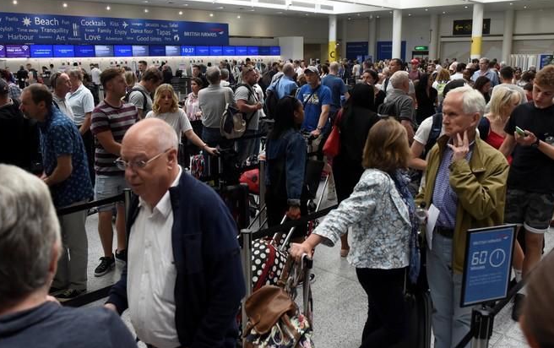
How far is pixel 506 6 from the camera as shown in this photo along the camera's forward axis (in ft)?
88.5

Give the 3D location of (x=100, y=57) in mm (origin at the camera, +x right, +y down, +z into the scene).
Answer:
(-8405, -5558, 23219)

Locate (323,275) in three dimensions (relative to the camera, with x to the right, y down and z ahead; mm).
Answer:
(436, 946, 4518)

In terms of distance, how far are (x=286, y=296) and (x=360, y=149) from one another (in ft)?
7.90

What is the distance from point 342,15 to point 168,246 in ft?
112

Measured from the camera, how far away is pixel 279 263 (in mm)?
3212

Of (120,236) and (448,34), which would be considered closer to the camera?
(120,236)

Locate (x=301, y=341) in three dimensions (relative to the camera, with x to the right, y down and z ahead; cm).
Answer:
(12, 80, 232)

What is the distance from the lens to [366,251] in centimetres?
255

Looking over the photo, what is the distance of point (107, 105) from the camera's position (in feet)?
14.3

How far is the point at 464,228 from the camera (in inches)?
99.8

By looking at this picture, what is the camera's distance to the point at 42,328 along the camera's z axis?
1.01 metres

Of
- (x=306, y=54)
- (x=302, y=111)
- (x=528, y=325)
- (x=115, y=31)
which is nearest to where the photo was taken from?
(x=528, y=325)

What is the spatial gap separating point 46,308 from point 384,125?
77.5 inches

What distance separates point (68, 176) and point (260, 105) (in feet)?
12.7

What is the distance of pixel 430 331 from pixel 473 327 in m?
0.81

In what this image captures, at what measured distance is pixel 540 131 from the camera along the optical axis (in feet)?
11.5

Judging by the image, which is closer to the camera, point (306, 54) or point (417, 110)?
point (417, 110)

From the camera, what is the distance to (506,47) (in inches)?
1164

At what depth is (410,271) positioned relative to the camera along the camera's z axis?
2.64m

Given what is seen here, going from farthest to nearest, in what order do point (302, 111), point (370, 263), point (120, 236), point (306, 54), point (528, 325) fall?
point (306, 54)
point (120, 236)
point (302, 111)
point (370, 263)
point (528, 325)

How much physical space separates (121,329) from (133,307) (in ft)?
2.76

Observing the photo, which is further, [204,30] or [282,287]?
[204,30]
